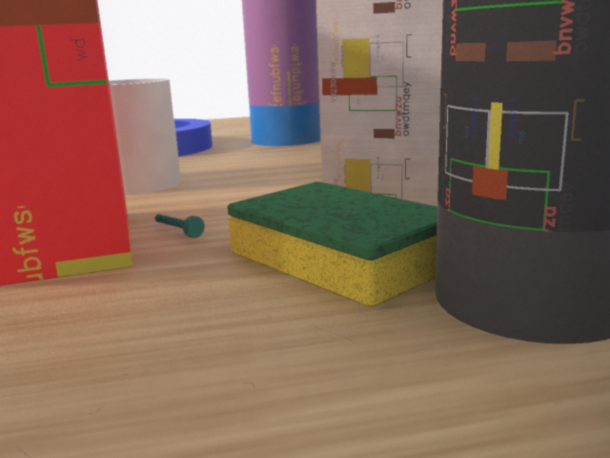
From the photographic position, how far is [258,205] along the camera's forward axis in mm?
287

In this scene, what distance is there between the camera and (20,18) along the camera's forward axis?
244 millimetres

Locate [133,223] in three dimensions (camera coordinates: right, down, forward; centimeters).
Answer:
(-10.3, -0.3, 35.9)

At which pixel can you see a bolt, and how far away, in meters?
(188, 225), 0.321 meters

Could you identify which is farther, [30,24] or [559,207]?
[30,24]

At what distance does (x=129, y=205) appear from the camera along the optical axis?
0.400 m

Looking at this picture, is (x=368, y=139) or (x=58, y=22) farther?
(x=368, y=139)

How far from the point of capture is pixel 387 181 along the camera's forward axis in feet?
1.196

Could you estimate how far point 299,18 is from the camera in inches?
22.20

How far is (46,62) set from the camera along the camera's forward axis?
252 millimetres

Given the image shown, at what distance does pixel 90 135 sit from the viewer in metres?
0.265

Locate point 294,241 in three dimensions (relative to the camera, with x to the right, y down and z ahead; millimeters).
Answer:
(-4, 6, 258)

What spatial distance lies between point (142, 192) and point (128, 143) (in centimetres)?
3.6

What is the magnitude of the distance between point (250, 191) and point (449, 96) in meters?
0.236

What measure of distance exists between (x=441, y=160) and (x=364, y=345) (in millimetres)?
74

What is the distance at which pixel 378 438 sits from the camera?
158mm

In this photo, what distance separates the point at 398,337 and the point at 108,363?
0.331 feet
